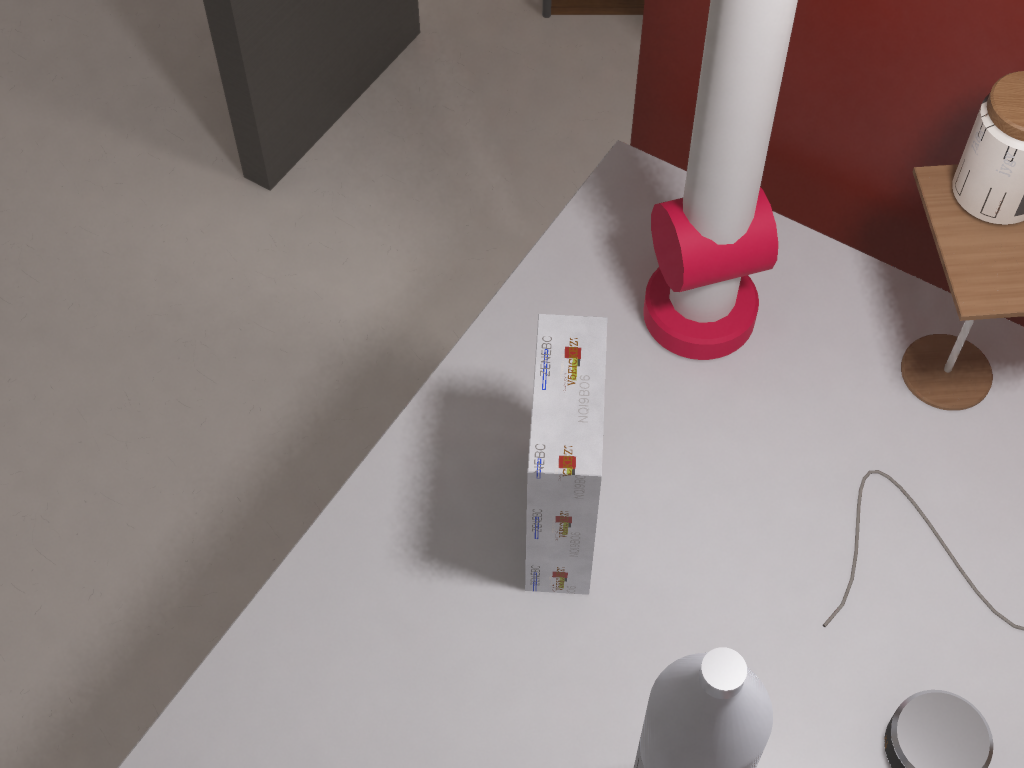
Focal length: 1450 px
The spot at pixel 950,223 — depth?

1.27 m

What depth would a depth sensor at the camera report for the bottle located at 706,714?

0.97 m

whats closer to the camera the box located at 565,452 or the spot at pixel 741,288

the box located at 565,452

Camera-to-spot at pixel 52,399 range?

2.21 m

Is distance camera to the spot at pixel 592,421 smaller than 0.8 m?

no

Report the depth value at the spot at pixel 706,306.

1.42 m

